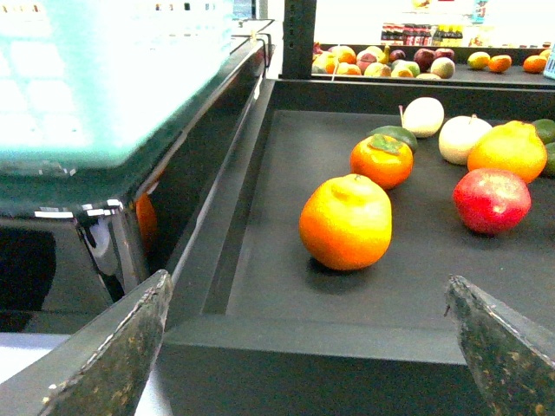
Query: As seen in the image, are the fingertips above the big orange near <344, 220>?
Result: no
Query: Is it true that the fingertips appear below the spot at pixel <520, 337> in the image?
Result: no
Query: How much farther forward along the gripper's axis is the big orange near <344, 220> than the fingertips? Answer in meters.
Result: 0.190 m
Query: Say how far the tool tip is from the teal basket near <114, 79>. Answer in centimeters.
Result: 12.9 cm
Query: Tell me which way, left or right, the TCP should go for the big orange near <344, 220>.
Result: right
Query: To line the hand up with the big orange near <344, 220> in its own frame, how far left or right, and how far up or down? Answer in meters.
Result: 0.053 m to the right; 0.094 m down
